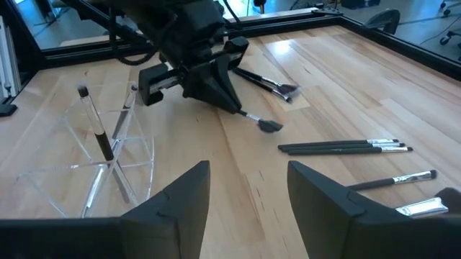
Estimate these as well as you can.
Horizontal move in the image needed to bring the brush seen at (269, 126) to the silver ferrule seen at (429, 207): right.
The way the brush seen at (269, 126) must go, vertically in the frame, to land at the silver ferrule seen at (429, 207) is down.
